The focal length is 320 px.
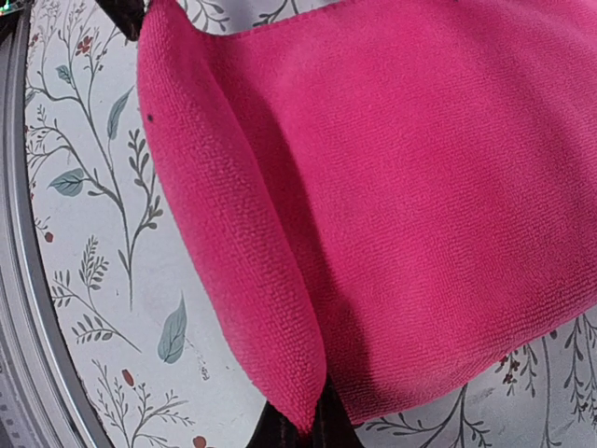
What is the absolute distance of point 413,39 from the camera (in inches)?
3.73

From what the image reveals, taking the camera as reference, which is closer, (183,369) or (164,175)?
(164,175)

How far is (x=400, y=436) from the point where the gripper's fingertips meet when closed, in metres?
0.045

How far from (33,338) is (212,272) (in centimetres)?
16.0

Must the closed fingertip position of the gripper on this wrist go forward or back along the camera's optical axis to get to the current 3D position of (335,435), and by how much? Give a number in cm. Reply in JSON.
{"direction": "back", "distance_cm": 3.4}

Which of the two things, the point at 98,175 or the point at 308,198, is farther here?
the point at 98,175

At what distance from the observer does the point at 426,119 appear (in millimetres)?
91

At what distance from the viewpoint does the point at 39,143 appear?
0.481ft

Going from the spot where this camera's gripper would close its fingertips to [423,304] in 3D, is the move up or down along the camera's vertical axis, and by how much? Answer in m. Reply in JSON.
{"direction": "up", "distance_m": 0.029}

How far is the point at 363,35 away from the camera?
99mm

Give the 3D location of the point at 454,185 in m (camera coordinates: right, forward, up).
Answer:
(0.046, 0.087, 0.011)

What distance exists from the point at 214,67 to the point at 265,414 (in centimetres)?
11.0

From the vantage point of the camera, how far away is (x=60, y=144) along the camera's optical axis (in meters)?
0.141

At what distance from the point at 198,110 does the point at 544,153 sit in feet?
0.350

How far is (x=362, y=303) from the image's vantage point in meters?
0.090

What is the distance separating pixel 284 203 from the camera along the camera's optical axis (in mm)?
98

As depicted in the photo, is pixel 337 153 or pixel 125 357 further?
pixel 125 357

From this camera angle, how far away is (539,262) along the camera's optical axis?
0.247ft

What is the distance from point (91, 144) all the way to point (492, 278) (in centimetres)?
18.0

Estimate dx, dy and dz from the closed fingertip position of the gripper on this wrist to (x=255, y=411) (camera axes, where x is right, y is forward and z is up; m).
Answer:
(-0.019, 0.014, -0.021)

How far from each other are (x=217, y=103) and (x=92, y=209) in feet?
0.302

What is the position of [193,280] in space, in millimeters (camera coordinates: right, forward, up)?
(-41, 117, -23)

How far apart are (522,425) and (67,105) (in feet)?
0.903

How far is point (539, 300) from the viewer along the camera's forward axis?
73mm

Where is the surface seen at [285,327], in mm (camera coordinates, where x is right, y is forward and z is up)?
(-3, 74, -25)
